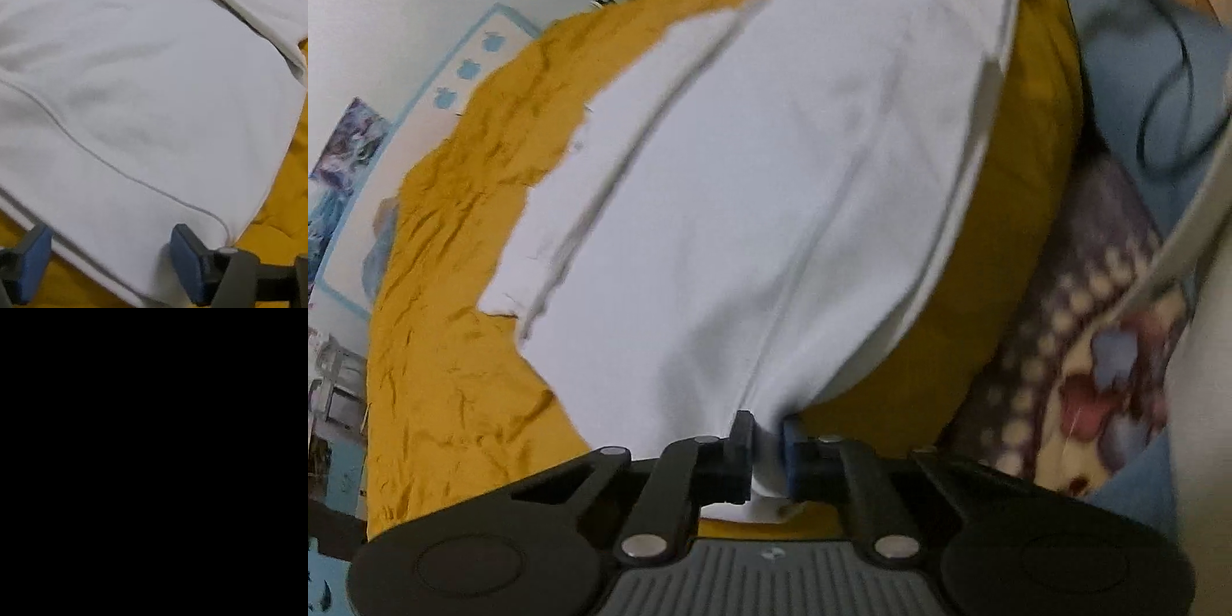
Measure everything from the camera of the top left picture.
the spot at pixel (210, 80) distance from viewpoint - 28 cm
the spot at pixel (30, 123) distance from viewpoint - 21 cm
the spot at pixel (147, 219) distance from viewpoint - 19 cm
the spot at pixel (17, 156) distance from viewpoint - 19 cm
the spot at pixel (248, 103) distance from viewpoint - 29 cm
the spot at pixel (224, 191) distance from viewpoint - 23 cm
